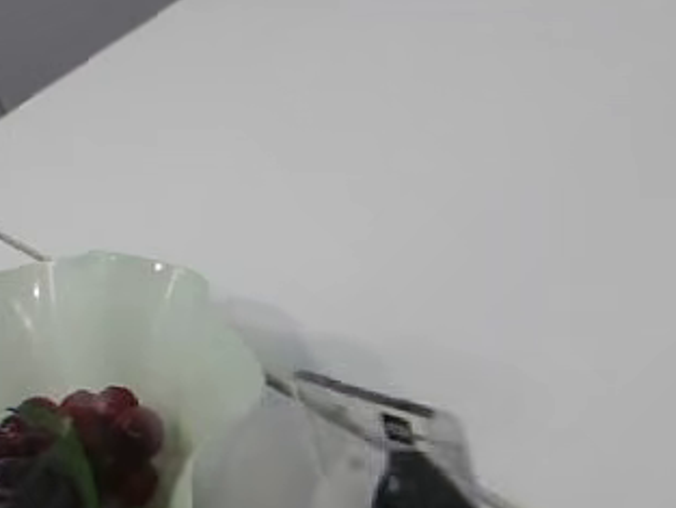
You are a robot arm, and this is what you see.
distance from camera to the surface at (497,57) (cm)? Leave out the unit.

54.7

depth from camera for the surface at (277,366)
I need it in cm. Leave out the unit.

40.9

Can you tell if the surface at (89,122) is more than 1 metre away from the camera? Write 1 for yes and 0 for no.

0

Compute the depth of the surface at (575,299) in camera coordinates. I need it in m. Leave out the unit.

0.385

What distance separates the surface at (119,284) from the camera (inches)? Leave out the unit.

15.7

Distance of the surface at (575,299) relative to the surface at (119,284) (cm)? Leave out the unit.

16.7

